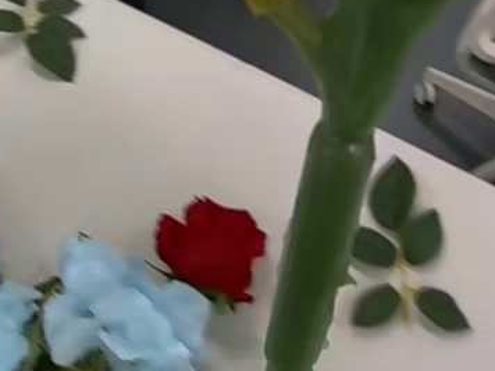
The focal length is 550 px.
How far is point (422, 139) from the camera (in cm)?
140.2
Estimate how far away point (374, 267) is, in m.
0.43
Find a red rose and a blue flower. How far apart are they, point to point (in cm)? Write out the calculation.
Red rose: pixel (212, 245), depth ≈ 38.3 cm
Blue flower: pixel (146, 341), depth ≈ 30.1 cm
Gap across the image ≈ 4.9 cm
Depth gap = 38.3 − 30.1 = 8.2 cm
Straight-line distance = √(gap across the image² + depth gap²) = √(4.9² + 8.2²) = 9.6 cm
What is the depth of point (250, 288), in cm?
42.3
